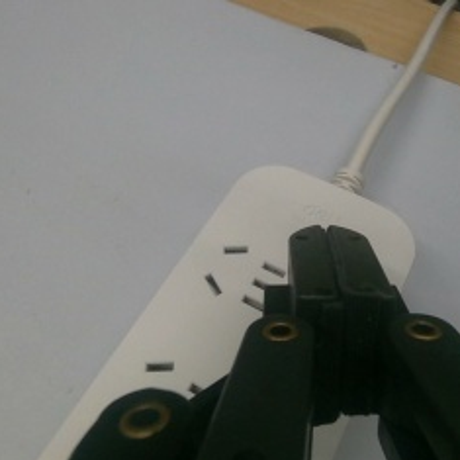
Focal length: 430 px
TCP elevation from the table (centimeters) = 6
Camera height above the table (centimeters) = 16
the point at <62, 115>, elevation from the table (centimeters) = 0
